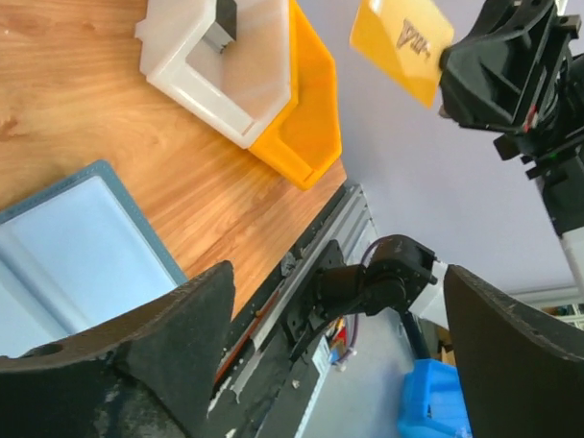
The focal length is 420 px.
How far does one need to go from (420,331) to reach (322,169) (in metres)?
0.517

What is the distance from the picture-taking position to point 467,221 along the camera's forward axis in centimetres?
75.1

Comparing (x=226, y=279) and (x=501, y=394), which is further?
(x=226, y=279)

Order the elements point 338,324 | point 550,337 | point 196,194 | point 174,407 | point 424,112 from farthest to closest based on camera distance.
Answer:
1. point 424,112
2. point 338,324
3. point 196,194
4. point 174,407
5. point 550,337

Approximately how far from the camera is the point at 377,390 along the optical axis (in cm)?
65.6

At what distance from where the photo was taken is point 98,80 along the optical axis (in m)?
0.319

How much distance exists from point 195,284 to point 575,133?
357 millimetres

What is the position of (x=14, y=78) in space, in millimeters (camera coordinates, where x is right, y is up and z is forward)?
(-163, 83, 267)

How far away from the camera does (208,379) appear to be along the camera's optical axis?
0.410ft

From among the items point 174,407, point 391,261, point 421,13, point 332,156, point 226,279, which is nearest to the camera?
point 174,407

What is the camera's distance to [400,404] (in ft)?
2.414

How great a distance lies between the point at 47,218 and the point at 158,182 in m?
0.115

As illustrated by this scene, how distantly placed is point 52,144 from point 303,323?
0.315 meters

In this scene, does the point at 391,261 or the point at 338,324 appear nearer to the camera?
the point at 391,261

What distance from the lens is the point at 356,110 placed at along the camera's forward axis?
2.413ft

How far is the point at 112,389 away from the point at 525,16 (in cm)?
33.8

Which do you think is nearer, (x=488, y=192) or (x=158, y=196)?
(x=158, y=196)

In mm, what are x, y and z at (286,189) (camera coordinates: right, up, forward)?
(-5, 37, 533)

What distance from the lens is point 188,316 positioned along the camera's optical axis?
107 mm

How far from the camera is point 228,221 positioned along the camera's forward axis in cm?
41.6

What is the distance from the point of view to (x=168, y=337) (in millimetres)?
96

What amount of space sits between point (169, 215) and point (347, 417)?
37.4cm

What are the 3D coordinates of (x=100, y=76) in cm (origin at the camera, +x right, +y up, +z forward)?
(-13.8, 10.4, 32.1)
